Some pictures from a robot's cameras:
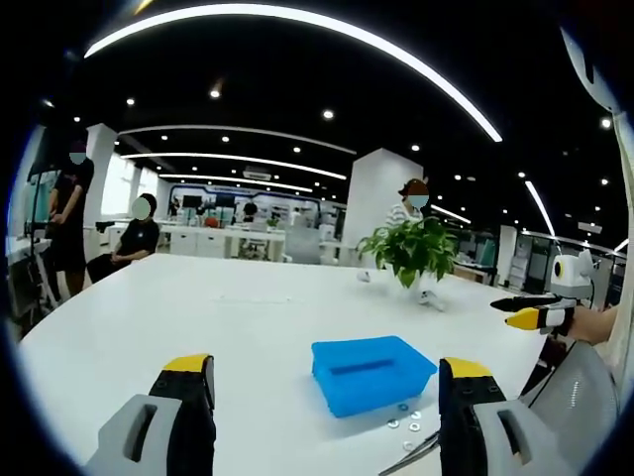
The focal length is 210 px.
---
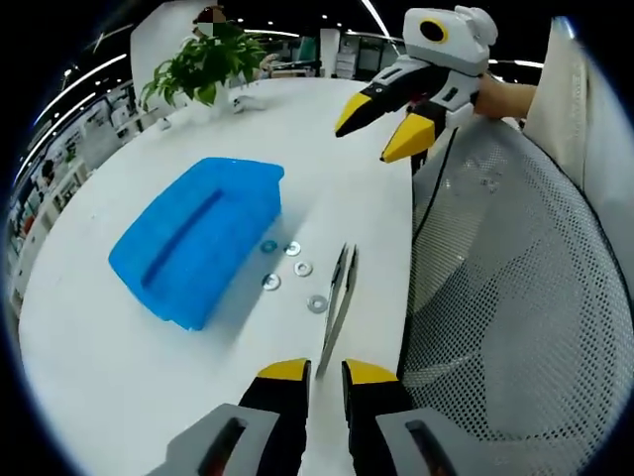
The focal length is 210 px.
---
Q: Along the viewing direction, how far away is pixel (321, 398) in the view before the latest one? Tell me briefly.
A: 24.8 centimetres from the camera.
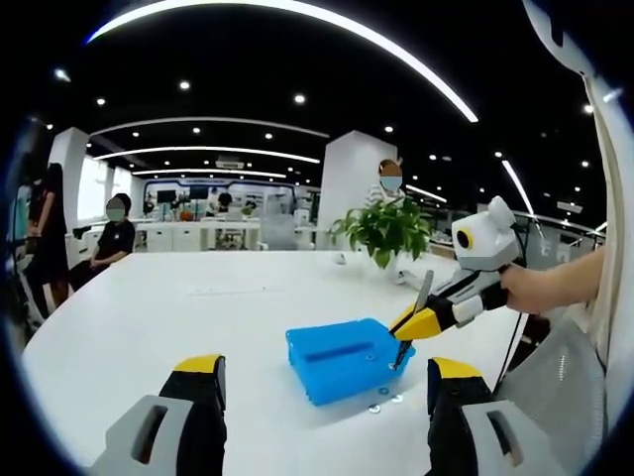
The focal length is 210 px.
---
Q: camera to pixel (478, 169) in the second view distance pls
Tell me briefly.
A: Roughly 20.0 centimetres from the viewpoint.
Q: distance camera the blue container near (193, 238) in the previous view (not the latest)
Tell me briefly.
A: I'd estimate 19.4 centimetres.
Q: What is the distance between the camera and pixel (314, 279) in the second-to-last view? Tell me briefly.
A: Depth: 17.9 centimetres.
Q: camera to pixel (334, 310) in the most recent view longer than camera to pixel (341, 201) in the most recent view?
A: no
